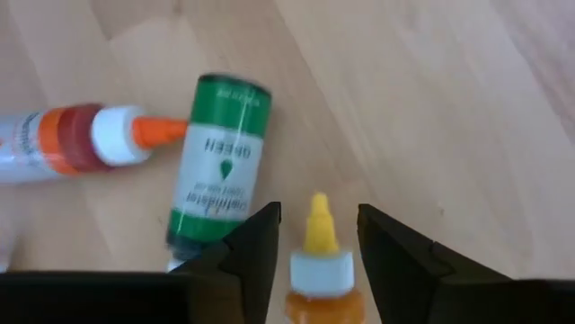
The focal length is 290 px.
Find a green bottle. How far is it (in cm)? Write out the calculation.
Pixel: (217, 166)
Edge pixels: (180, 164), (256, 179)
Apparent size = sqrt((256 - 180)^2 + (179 - 164)^2) = 77 px
Physical size ≈ 3.3 cm
Depth = focal length * physical size / apparent size = 290 * 3.3 / 77 = 12.4 cm
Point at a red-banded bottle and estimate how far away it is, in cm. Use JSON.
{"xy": [67, 148], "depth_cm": 12.7}
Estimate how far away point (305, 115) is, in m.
0.149
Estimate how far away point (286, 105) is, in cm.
15.0
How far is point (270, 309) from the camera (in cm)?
14.7
